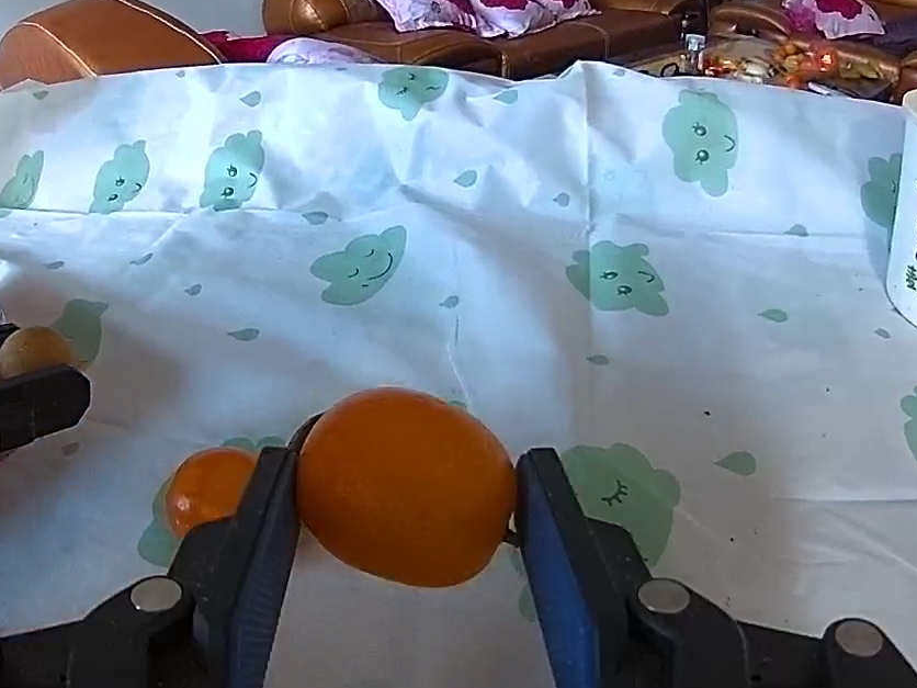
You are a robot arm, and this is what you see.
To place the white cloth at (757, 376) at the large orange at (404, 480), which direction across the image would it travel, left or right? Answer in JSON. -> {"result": "left"}
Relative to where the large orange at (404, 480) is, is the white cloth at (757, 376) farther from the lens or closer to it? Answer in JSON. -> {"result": "farther"}
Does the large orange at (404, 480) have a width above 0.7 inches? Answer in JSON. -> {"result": true}
